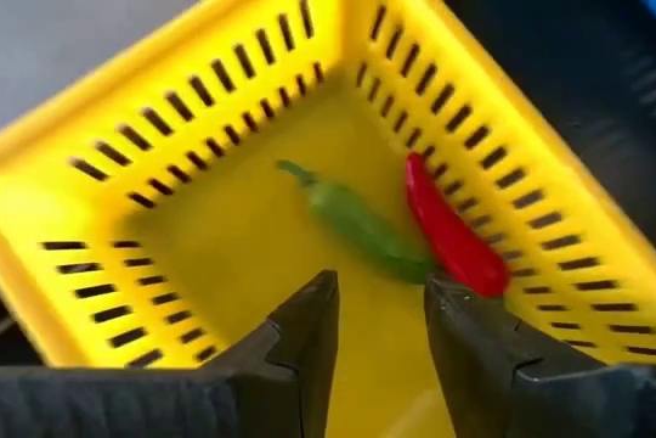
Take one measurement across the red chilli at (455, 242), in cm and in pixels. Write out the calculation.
True size ~ 4.9 cm
Opposite edges: (405, 179), (498, 296)
Apparent size = sqrt((498 - 405)**2 + (296 - 179)**2) = 149 px
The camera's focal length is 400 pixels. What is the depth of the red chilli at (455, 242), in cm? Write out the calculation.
Depth = focal length * true size / apparent size = 400 * 4.9 / 149 = 13.2 cm
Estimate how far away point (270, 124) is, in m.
0.142
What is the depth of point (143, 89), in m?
0.096
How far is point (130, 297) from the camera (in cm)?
10.8
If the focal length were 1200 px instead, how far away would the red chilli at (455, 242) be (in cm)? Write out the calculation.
Depth = focal length * true size / apparent size = 1200 * 4.9 / 149 = 39.5 cm
